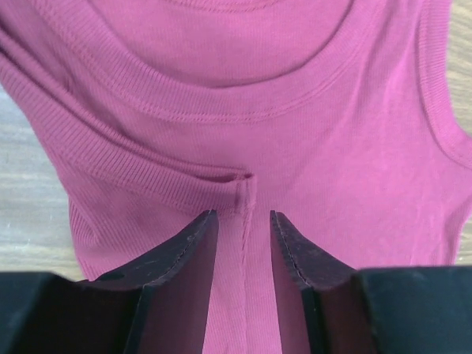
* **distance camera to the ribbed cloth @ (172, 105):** 15 cm
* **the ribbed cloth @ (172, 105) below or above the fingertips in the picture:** above
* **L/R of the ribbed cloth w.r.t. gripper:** left
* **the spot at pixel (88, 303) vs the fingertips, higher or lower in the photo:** lower
